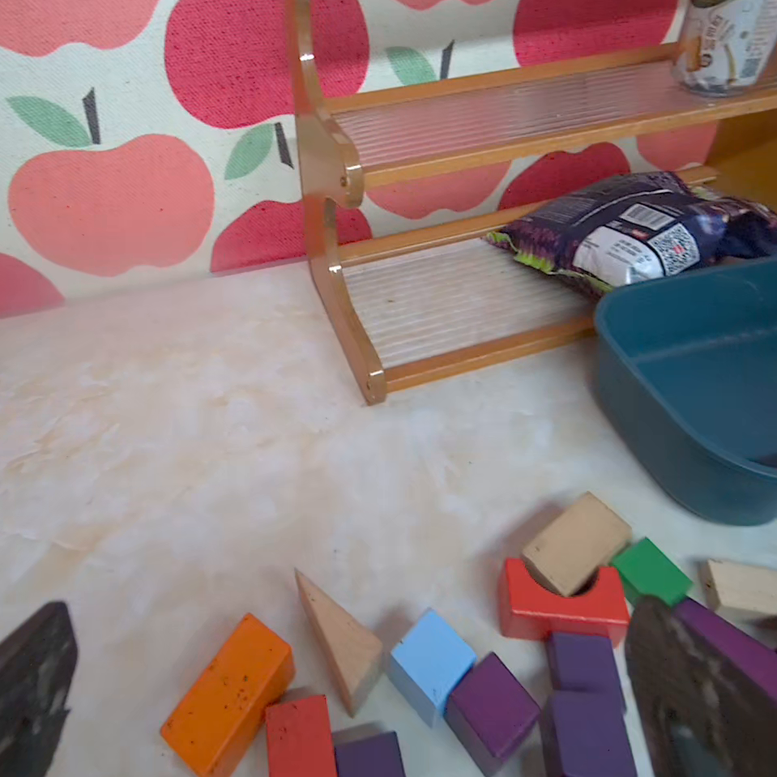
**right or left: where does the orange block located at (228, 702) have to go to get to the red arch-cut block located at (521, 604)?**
right

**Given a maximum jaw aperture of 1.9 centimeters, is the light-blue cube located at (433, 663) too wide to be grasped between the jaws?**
yes

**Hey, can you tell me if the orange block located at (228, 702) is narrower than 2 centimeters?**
no

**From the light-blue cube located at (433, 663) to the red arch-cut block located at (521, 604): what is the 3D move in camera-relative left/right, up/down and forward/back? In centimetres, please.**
right: 4.8 centimeters, up: 1.6 centimeters, forward: 2.0 centimeters

